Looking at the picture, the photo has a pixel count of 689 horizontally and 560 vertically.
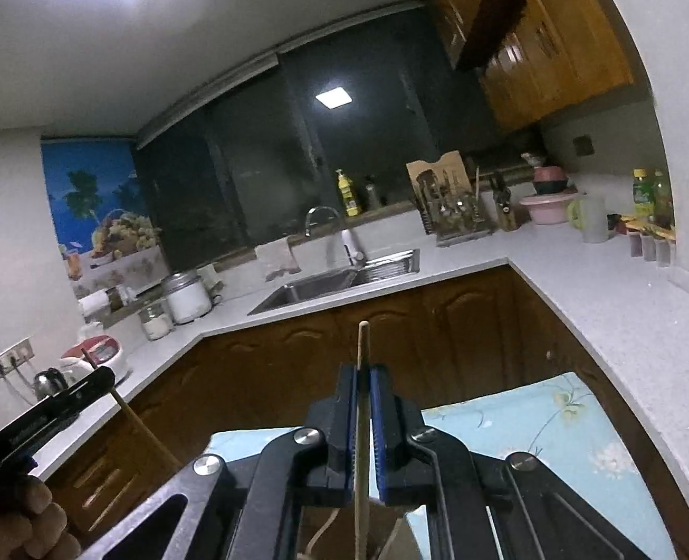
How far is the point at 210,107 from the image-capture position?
1901mm

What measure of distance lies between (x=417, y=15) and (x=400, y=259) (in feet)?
5.009

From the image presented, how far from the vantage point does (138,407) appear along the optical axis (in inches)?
40.44

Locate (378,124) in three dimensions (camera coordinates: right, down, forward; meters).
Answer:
(0.185, -0.896, 1.715)

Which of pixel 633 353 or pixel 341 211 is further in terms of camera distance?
pixel 341 211

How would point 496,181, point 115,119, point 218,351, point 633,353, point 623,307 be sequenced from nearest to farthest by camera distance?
point 633,353, point 623,307, point 496,181, point 218,351, point 115,119

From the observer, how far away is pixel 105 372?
0.639 feet

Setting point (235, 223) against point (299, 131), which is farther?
point (235, 223)

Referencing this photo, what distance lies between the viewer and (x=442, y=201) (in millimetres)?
1421

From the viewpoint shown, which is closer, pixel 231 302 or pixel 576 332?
pixel 576 332

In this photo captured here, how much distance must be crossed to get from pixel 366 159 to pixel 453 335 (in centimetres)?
110.9

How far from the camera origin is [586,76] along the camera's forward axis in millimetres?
523

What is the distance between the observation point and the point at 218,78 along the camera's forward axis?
177.4 centimetres

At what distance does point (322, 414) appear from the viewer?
96 mm

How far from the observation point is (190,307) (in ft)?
5.798

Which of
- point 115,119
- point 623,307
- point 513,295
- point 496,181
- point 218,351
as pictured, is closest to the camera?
point 623,307

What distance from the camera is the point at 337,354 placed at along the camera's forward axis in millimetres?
1364

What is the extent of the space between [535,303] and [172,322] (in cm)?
183.7

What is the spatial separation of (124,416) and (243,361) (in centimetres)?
65.7

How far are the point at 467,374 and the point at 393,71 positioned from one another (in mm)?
1674

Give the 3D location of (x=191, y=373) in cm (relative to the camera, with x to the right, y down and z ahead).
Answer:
(-72.4, 43.2, 136.5)

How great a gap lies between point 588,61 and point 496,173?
0.874 m

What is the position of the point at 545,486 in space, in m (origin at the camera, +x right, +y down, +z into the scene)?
(0.045, 0.047, 0.052)
